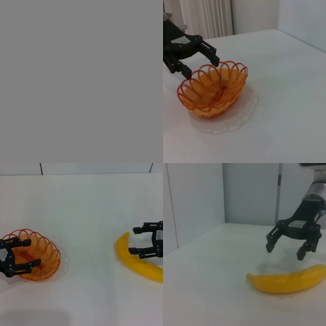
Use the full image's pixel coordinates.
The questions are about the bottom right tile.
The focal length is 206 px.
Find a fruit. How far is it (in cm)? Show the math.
Position in the image: (288, 280)
Opposite edges: (253, 285), (325, 276)
Span in pixels = sqrt((325 - 253)^2 + (285 - 276)^2) = 73 px
Physical span: about 15.5 cm
Distance from the camera = focal length * physical span / span in pixels = 206 * 15.5 / 73 = 43.7 cm
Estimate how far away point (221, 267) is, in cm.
51.8
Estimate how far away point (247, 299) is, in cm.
39.0
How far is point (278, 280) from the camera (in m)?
0.399
